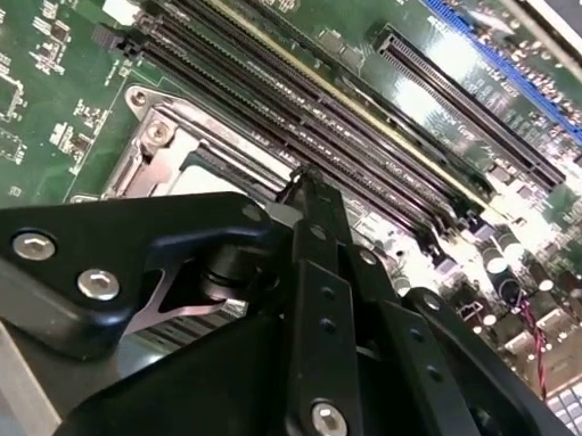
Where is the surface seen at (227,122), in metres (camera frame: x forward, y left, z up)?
(0.169, 0.024, 0.036)

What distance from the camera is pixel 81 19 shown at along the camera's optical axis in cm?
15.3

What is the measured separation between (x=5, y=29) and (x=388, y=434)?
0.572ft

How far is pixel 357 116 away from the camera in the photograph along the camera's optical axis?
6.60 inches

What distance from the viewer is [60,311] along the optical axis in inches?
2.66

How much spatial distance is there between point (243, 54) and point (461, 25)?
0.234 ft

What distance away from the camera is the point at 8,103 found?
0.169 m

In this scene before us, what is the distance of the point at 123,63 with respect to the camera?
161 mm

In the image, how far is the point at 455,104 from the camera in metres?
0.158

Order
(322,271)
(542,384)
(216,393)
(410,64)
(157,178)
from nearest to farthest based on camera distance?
(216,393), (322,271), (410,64), (157,178), (542,384)

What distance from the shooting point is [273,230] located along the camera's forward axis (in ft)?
0.387

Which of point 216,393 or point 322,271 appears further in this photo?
point 322,271

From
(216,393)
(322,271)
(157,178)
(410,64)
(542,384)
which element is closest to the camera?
(216,393)

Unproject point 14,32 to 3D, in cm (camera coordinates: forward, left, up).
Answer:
(15.5, 9.7, 6.5)

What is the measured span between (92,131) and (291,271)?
116mm

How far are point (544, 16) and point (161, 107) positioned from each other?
0.408 feet

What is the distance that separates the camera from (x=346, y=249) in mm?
126

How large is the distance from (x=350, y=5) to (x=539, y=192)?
0.109 meters

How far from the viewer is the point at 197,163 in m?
0.175

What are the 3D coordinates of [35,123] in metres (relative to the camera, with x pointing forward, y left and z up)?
(0.173, 0.099, 0.037)

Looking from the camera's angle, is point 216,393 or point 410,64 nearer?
point 216,393

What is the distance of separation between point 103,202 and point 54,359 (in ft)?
0.109
